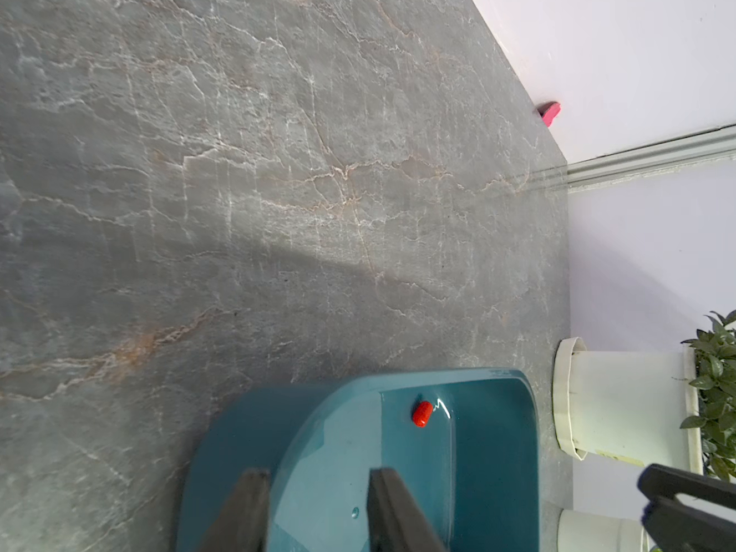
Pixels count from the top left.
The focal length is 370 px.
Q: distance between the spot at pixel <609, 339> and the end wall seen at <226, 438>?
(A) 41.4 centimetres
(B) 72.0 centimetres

(B)

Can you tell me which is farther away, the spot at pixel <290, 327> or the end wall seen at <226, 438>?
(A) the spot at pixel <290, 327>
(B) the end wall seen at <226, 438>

(A)

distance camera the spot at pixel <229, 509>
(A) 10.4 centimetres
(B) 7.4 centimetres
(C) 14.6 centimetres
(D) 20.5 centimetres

(B)

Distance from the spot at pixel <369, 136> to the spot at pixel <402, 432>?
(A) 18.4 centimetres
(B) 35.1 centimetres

(A)

